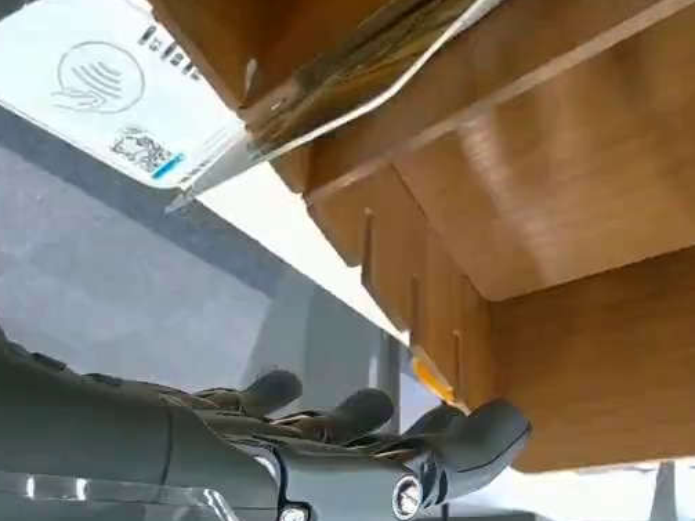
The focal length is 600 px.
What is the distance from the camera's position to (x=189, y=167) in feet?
0.788

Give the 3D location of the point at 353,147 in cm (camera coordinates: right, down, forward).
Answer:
(0.1, -2.7, 14.7)

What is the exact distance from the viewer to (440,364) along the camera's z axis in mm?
175

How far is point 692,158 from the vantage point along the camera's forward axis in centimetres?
16.2

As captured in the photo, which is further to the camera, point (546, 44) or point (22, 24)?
point (22, 24)

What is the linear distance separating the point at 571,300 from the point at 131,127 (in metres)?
0.169

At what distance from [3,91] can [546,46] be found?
0.617 feet

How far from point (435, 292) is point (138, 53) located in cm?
12.3

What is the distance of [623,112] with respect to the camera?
0.159m

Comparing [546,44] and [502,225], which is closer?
[546,44]

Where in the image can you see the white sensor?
(93, 80)

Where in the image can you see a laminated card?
(383, 46)

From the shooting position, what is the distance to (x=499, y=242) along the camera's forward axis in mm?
197

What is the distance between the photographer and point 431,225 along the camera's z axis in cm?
19.8

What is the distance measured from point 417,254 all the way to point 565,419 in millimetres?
66

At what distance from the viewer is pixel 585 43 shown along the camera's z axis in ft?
0.360

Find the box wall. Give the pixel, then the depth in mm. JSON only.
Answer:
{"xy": [618, 191], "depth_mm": 174}

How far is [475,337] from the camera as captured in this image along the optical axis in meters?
0.199

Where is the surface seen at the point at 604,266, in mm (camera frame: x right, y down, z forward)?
(83, 2, 193)
